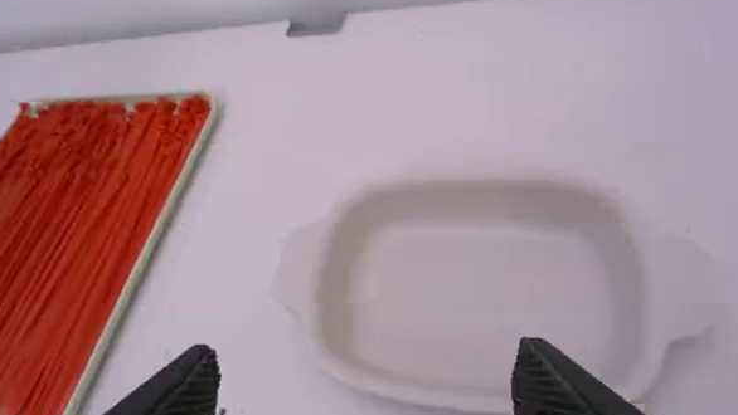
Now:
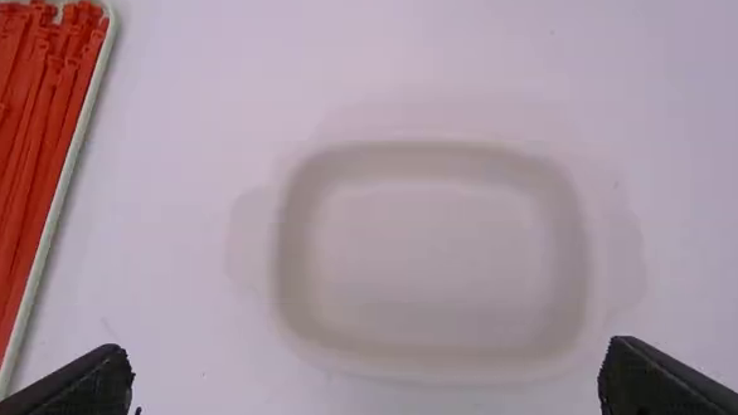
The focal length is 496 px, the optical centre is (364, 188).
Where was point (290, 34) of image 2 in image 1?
[356, 110]
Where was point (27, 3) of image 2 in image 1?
[155, 101]
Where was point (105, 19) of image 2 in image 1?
[208, 107]
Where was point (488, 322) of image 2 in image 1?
hidden
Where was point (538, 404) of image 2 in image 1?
out of view
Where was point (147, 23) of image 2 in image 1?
[242, 109]
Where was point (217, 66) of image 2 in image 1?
[292, 138]
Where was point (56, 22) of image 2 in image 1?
[174, 113]
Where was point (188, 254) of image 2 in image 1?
[249, 292]
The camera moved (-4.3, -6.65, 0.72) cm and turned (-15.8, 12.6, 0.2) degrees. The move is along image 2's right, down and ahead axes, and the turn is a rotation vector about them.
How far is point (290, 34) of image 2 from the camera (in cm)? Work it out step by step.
Match in image 1: (356, 110)
Lens distortion: small
Corrected for the turn = (356, 110) rotated by (15.8, -12.6, -0.2) degrees = (238, -46)
Disparity in y = -46 - 34 = -80 px
Pixels from centre = -46 - 188 = -234 px
Depth = (focal length * move down - pixels from centre * move ahead) / disparity = (496 * (-6.65) - (-234) * 0.72) / (-80) = (-3298.4 - (-168.48)) / (-80) = -3129.92 / (-80) = 39.1 cm
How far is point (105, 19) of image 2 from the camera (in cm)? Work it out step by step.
Match in image 1: (208, 107)
Lens distortion: small
Corrected for the turn = (208, 107) rotated by (15.8, -12.6, -0.2) degrees = (53, -62)
Disparity in y = -62 - 19 = -81 px
Pixels from centre = -62 - 188 = -250 px
Depth = (focal length * move down - pixels from centre * move ahead) / disparity = (496 * (-6.65) - (-250) * 0.72) / (-81) = (-3298.4 - (-180)) / (-81) = -3118.4 / (-81) = 38.5 cm
